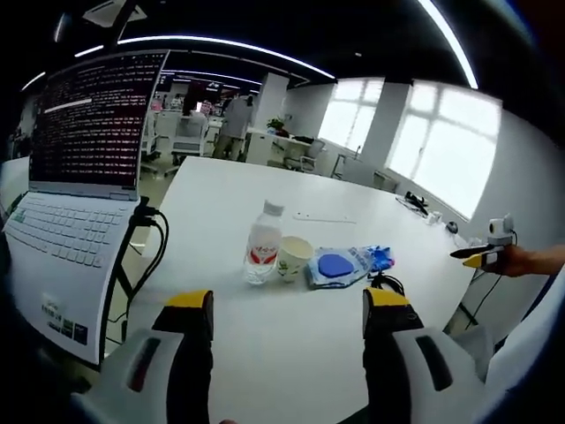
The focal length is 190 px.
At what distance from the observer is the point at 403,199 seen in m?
1.691

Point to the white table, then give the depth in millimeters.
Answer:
[291, 336], 269 millimeters

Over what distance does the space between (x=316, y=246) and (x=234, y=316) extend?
327mm

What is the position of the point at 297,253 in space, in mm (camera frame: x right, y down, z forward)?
(17, 84, 356)

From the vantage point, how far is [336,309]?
34.5cm

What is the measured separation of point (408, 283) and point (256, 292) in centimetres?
47.5

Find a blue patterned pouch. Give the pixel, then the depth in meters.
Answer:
(378, 258), 0.547 meters

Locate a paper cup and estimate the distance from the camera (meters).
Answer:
(294,258), 0.344 meters

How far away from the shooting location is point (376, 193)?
4.881ft

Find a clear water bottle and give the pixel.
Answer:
[262, 243]

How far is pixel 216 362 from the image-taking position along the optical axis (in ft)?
0.623

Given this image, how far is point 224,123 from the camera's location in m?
2.532

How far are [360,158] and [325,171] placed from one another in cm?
86.1

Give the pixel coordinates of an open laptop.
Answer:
[84, 190]

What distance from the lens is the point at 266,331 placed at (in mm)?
267

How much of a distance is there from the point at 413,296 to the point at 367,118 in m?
3.792

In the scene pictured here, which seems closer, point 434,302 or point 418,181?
point 434,302

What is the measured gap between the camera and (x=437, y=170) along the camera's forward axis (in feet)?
6.639

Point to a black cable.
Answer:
[164,237]

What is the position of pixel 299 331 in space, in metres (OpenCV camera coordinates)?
(0.020, 0.214, 0.281)

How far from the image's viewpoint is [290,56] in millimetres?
3267

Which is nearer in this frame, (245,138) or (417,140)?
(417,140)

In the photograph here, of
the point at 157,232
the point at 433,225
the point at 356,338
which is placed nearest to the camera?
the point at 356,338
